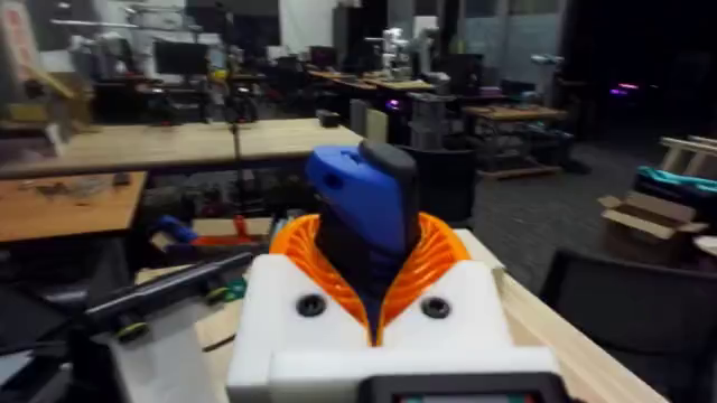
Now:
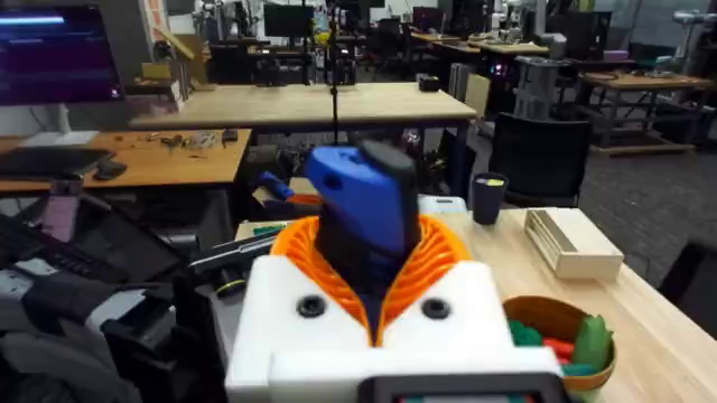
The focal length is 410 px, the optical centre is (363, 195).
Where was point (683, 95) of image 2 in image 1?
[548, 124]
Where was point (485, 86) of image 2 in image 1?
[383, 120]
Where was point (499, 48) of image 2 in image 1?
[392, 85]
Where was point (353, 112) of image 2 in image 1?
[258, 149]
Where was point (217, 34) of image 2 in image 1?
[100, 71]
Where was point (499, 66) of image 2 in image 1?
[393, 102]
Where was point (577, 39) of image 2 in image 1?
[458, 77]
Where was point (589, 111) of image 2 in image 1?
[475, 140]
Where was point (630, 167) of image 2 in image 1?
[512, 188]
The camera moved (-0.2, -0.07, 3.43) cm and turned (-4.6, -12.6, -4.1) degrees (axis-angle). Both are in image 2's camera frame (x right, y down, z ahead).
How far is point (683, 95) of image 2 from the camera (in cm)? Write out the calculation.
Same point in image 1: (548, 124)
Lens distortion: small
Corrected for the turn = (548, 124) rotated by (4.6, 12.6, 4.1) degrees = (682, 96)
Parallax in x = 682 - 683 = -1 px, too small to triangulate
Depth by eye: about 419.0 cm
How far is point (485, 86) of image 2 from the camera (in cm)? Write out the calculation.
Same point in image 1: (383, 120)
Lens distortion: small
Corrected for the turn = (383, 120) rotated by (4.6, 12.6, 4.1) degrees = (484, 87)
Parallax in x = 484 - 485 = -1 px, too small to triangulate
Depth by eye: about 434.3 cm
